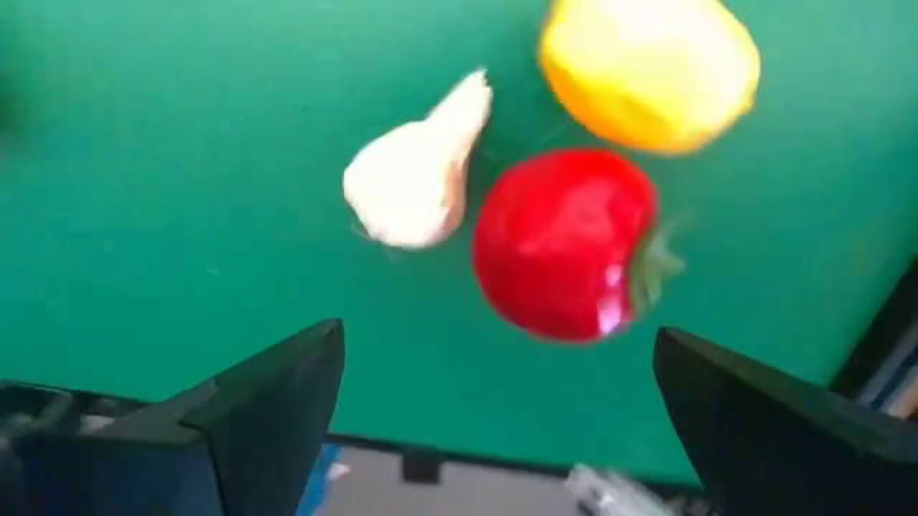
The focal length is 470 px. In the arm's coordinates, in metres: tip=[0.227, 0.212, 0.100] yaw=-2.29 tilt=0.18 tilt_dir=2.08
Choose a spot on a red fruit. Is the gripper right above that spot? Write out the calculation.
Red fruit: at (568, 212)
Going straight down, the gripper lands at: (501, 245)
Gap right in the picture: about 0.020 m
Gap up in the picture: about 0.012 m
Picture right, in the arm's axes = (cos(yaw), sin(yaw)) = (cos(-2.29), sin(-2.29)) = (-0.659, -0.752)
Picture up, in the arm's axes = (-sin(yaw), cos(yaw)) = (0.752, -0.659)
Move = gap right * picture right + gap up * picture up = 0.020 * (-0.659, -0.752) + 0.012 * (0.752, -0.659) = (-0.004, -0.023) m
Target = tip + move = (0.227, 0.212) + (-0.004, -0.023) = (0.223, 0.189) m
Length of the move = sqrt((-0.004)^2 + (-0.023)^2) = 0.023 m
Lined up (within 0.02 m)? 0.023 >= 0.02, so no
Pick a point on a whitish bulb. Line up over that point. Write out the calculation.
Whitish bulb: at (406, 171)
Going straight down, the gripper lands at: (501, 245)
Gap right in the picture: about -0.034 m
Gap up in the picture: about 0.016 m
Picture right, in the arm's axes = (cos(yaw), sin(yaw)) = (cos(-2.29), sin(-2.29)) = (-0.659, -0.752)
Picture up, in the arm's axes = (-sin(yaw), cos(yaw)) = (0.752, -0.659)
Move = gap right * picture right + gap up * picture up = -0.034 * (-0.659, -0.752) + 0.016 * (0.752, -0.659) = (0.034, 0.015) m
Target = tip + move = (0.227, 0.212) + (0.034, 0.015) = (0.261, 0.227) m
Length of the move = sqrt(0.034^2 + 0.015^2) = 0.037 m
Lined up before the move (within 0.02 m)? 0.037 >= 0.02, so no
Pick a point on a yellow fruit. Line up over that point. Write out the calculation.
Yellow fruit: at (649, 62)
Going straight down, the gripper lands at: (501, 245)
Gap right in the picture: about 0.040 m
Gap up in the picture: about 0.053 m
Picture right, in the arm's axes = (cos(yaw), sin(yaw)) = (cos(-2.29), sin(-2.29)) = (-0.659, -0.752)
Picture up, in the arm's axes = (-sin(yaw), cos(yaw)) = (0.752, -0.659)
Move = gap right * picture right + gap up * picture up = 0.040 * (-0.659, -0.752) + 0.053 * (0.752, -0.659) = (0.013, -0.065) m
Target = tip + move = (0.227, 0.212) + (0.013, -0.065) = (0.240, 0.147) m
Length of the move = sqrt(0.013^2 + (-0.065)^2) = 0.066 m
Lined up before the move (within 0.02 m)? 0.066 >= 0.02, so no
